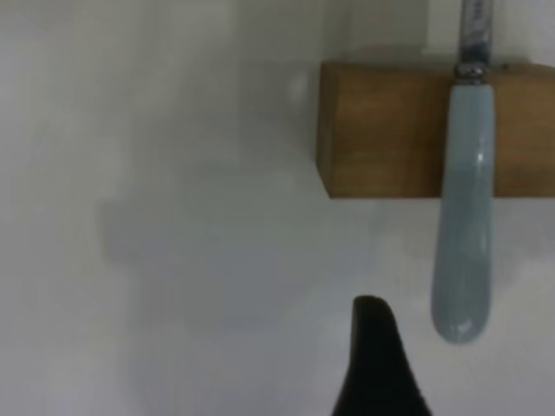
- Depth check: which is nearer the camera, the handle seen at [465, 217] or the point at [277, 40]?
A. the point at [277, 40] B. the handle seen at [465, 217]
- B
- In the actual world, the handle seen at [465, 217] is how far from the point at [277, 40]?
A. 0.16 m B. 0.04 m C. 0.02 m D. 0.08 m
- D
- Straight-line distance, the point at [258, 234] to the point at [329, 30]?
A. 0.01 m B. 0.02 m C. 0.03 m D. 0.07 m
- D
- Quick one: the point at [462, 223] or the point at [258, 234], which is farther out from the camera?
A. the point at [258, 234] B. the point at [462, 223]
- A
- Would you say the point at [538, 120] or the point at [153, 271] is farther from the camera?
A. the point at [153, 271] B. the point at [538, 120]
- A
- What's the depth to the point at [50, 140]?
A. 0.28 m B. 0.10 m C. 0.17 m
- C
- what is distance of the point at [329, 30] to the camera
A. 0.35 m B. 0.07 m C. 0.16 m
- C
